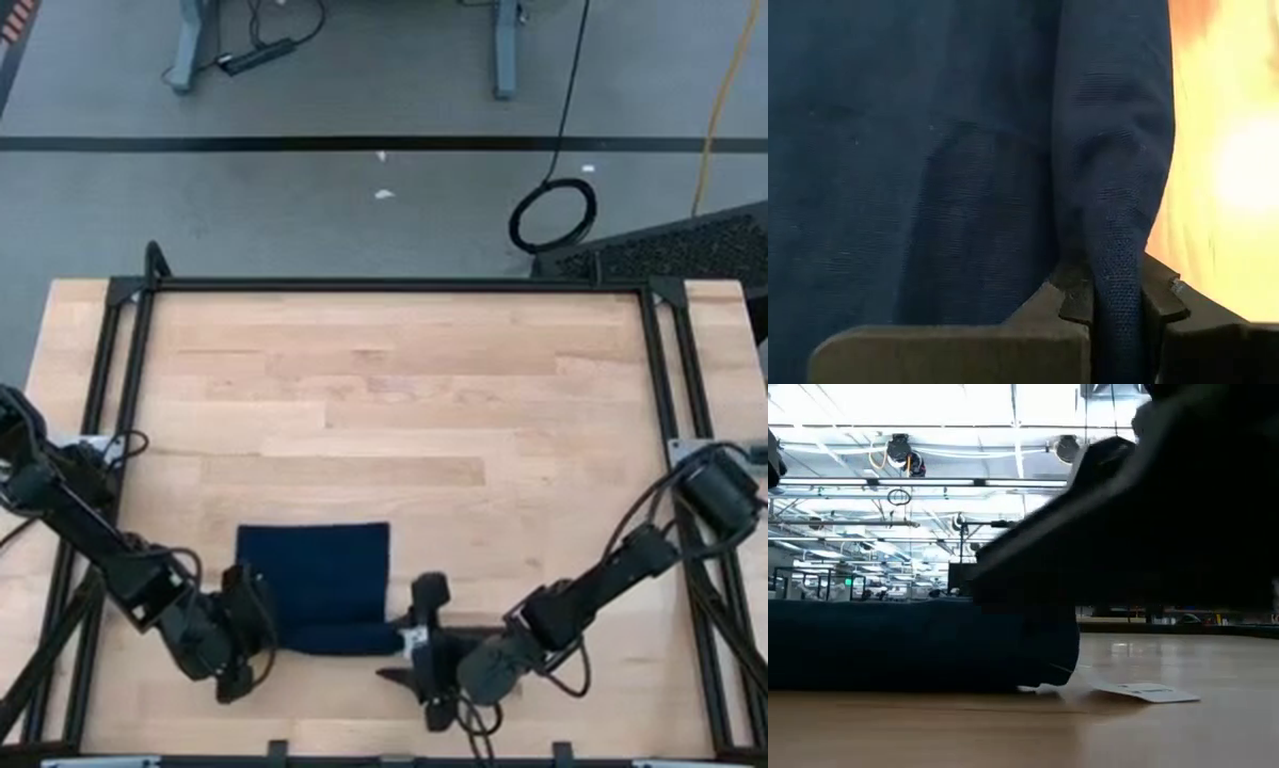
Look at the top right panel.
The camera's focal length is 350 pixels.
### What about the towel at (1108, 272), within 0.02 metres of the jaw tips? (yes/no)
no

